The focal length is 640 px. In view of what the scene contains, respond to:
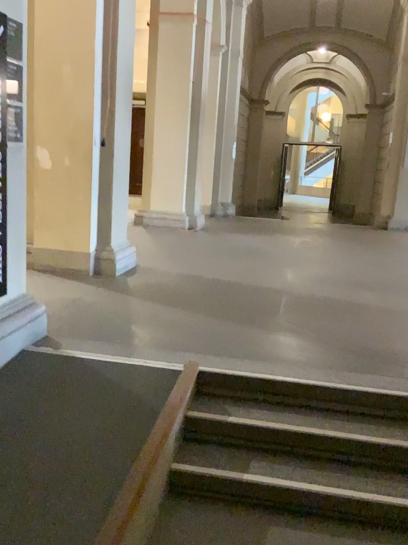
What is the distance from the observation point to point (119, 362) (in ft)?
11.7

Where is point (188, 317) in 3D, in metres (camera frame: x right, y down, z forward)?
(-0.11, 0.32, 4.54)

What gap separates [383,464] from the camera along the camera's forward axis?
313 centimetres

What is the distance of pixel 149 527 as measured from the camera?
263 centimetres

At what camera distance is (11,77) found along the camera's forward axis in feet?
11.2

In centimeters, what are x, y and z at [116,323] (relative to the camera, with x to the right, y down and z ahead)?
(-59, 35, 429)

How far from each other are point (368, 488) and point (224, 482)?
0.66 metres

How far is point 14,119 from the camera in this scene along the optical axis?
11.4 feet

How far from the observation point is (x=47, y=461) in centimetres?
255

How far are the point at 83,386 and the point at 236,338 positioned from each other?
124cm

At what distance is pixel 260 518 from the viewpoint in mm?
2817

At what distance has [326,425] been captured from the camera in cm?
324

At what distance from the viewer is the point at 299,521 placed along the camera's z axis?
2.82 meters

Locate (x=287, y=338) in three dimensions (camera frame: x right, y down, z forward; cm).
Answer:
(55, 44, 424)
